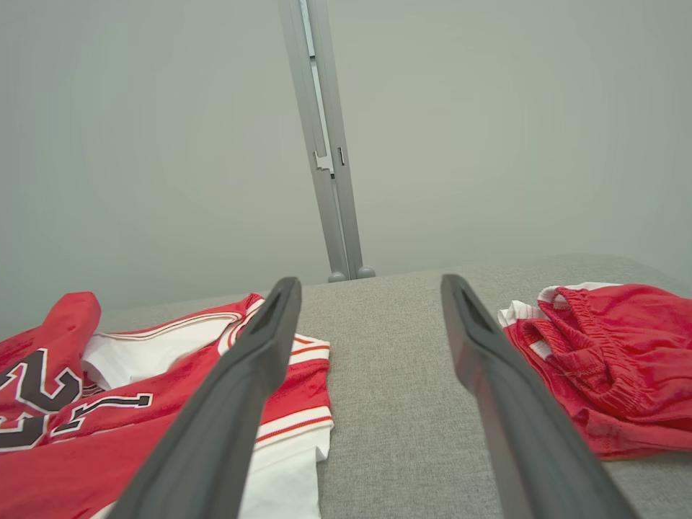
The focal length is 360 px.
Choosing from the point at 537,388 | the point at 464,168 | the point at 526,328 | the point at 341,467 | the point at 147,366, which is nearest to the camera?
the point at 537,388

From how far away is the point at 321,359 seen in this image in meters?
0.30

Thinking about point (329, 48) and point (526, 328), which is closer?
point (526, 328)

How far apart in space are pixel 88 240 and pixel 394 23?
2.499 ft

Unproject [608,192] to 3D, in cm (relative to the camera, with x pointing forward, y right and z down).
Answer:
(70.7, 54.5, -14.0)

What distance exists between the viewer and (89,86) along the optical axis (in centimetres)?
64.7

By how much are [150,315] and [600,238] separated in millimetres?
874

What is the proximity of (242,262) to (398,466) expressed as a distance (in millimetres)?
634

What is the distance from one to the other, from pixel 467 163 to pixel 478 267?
30.6cm

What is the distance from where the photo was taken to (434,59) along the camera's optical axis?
2.049 ft

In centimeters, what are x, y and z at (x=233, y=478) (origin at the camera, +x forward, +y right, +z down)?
(6.4, -2.0, 4.0)

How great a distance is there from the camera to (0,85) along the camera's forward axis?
645mm

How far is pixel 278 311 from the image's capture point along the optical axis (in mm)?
94

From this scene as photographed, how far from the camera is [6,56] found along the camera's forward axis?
0.62 meters

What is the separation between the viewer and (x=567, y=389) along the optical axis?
23.9 cm

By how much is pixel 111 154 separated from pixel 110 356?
521mm

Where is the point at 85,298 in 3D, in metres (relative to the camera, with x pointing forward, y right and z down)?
(0.363, -0.267, 0.040)

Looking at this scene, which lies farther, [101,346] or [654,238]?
[654,238]

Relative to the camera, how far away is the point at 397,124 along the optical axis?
0.67 m

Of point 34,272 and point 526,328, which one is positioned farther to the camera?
point 34,272

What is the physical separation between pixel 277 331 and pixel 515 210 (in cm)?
75.5

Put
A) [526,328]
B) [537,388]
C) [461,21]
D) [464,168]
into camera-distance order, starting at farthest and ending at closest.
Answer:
[464,168]
[461,21]
[526,328]
[537,388]

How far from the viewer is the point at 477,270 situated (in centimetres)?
46.0
